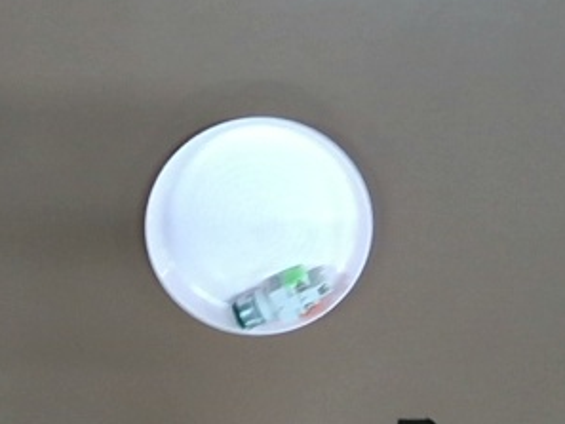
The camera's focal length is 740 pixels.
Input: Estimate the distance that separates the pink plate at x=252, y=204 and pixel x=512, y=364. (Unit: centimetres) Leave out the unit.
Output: 27.0
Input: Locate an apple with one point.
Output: Not in this picture.
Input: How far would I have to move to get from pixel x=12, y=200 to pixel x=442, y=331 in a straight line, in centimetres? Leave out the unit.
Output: 38.5
